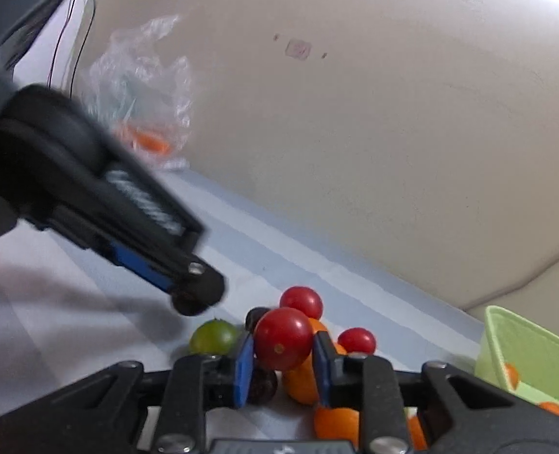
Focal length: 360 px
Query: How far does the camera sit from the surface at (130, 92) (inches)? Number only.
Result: 19.3
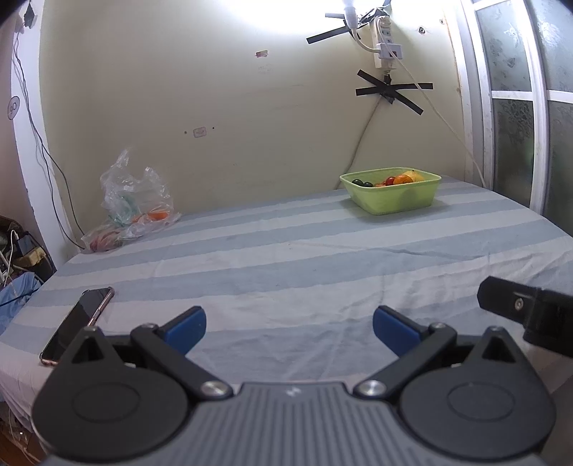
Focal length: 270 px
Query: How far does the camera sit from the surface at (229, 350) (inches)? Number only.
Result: 9.1
